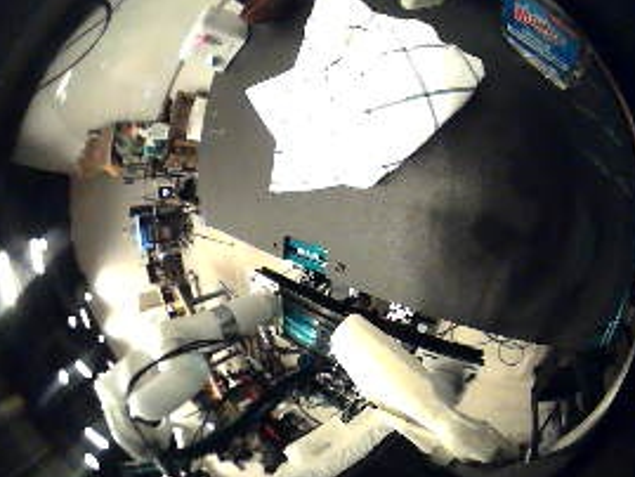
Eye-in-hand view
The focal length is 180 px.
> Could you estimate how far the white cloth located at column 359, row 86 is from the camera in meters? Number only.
0.144
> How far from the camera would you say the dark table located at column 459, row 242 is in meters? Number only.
0.148
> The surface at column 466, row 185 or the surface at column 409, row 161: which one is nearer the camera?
surface at column 466, row 185
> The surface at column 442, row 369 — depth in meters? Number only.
0.224
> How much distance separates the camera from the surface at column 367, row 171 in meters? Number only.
0.165
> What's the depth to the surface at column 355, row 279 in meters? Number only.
0.233
